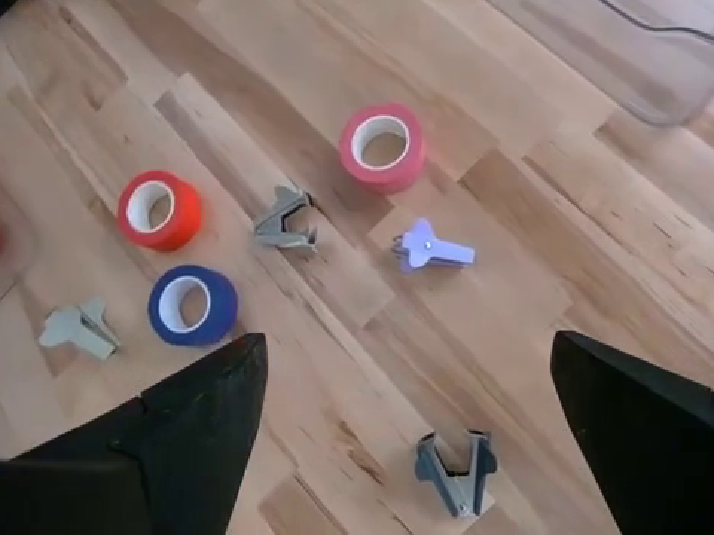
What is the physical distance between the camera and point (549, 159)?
0.34 meters

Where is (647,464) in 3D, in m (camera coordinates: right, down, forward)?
(0.046, 0.031, 0.075)

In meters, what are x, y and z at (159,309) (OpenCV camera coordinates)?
(-0.149, 0.032, 0.368)

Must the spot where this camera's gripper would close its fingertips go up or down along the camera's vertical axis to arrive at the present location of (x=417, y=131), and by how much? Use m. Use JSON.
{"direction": "up", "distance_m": 0.117}

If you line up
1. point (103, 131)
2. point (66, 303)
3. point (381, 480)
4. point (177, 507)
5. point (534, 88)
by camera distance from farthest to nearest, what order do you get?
point (103, 131) → point (66, 303) → point (534, 88) → point (381, 480) → point (177, 507)

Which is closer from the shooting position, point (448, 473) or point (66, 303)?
point (448, 473)

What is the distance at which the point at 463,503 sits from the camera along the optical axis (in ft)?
0.98

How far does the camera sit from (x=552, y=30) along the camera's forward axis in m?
0.36

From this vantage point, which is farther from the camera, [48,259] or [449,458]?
[48,259]

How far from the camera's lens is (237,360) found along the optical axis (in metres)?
0.09

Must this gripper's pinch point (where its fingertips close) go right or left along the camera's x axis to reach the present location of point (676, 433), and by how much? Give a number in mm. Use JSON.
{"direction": "right", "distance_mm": 33}

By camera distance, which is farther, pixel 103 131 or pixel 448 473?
pixel 103 131

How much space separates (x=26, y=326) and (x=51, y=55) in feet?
0.89

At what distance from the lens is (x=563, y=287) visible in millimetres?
324

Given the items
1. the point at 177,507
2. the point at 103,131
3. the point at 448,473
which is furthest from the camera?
the point at 103,131

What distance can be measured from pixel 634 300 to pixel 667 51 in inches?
7.26

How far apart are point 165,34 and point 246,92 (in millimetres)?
113

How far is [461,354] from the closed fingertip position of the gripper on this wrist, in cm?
23.5

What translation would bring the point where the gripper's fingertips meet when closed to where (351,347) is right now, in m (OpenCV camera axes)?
(-0.017, 0.039, 0.243)

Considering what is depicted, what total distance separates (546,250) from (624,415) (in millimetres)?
269

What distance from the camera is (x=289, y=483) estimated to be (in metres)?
0.34

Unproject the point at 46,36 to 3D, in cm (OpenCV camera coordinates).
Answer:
(-31.4, -23.5, 49.2)

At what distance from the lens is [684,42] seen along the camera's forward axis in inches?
13.17

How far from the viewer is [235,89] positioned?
42.1 cm

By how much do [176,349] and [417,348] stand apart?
0.628 ft

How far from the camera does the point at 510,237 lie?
1.113ft

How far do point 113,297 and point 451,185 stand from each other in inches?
11.53
